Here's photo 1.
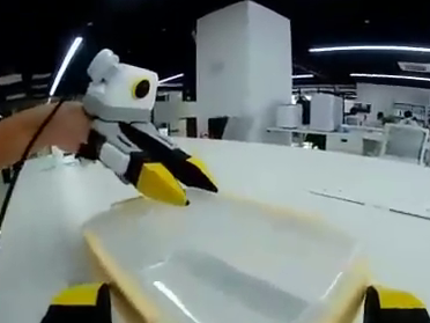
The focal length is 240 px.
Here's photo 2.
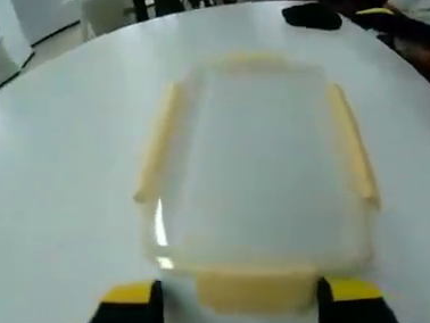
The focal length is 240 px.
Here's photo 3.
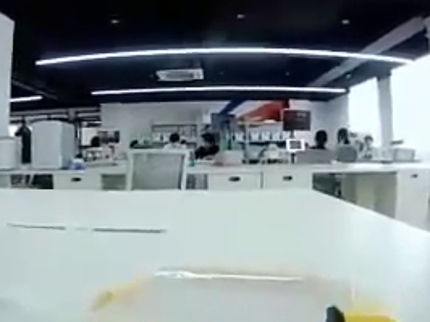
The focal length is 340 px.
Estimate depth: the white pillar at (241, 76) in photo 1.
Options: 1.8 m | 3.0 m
3.0 m
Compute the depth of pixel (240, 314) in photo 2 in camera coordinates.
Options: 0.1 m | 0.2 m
0.1 m
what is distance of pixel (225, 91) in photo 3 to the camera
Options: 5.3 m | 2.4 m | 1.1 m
5.3 m
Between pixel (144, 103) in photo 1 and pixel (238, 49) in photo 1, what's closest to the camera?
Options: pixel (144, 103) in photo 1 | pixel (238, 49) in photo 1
pixel (144, 103) in photo 1
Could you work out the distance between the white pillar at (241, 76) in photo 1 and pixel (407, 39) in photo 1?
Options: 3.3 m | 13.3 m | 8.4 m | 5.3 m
3.3 m
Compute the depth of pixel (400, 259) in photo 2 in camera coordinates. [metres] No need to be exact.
0.1 m.
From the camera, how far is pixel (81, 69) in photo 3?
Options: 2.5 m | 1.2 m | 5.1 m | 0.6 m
5.1 m
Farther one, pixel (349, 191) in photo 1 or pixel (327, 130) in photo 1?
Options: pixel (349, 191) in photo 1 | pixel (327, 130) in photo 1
pixel (327, 130) in photo 1
